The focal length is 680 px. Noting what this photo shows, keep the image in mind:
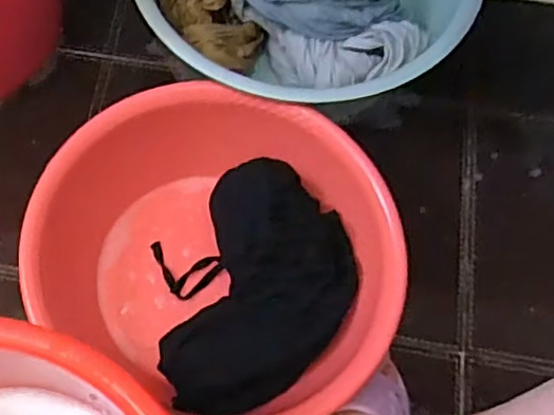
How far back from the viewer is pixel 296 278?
711mm

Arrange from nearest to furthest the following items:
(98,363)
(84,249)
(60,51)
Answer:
(98,363), (84,249), (60,51)

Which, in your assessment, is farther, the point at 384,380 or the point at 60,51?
the point at 60,51

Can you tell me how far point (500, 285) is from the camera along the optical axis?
84.8 centimetres

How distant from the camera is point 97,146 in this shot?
66.5 centimetres

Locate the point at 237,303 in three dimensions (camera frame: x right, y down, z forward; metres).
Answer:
(-0.045, 0.099, 0.701)

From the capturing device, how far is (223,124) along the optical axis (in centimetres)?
72.0

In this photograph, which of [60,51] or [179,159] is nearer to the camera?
[179,159]

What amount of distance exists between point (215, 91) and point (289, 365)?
288 millimetres

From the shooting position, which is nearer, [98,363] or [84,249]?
[98,363]

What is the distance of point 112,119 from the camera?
67.1cm

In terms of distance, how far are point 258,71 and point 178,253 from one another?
262 mm

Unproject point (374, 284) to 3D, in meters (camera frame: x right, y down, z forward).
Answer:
(0.089, 0.074, 0.681)

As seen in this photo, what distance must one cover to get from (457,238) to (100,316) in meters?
0.415

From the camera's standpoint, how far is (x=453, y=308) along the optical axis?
0.809 metres

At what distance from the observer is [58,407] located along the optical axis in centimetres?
55.5

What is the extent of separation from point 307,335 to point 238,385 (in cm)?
9.0

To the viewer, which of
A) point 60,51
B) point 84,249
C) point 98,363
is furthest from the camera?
point 60,51

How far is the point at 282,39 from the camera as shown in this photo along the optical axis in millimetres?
795

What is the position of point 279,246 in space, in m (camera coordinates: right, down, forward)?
(-0.002, 0.041, 0.716)

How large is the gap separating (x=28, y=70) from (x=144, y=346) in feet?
1.182

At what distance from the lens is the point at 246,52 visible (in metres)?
0.814

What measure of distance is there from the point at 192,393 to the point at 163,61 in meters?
0.410
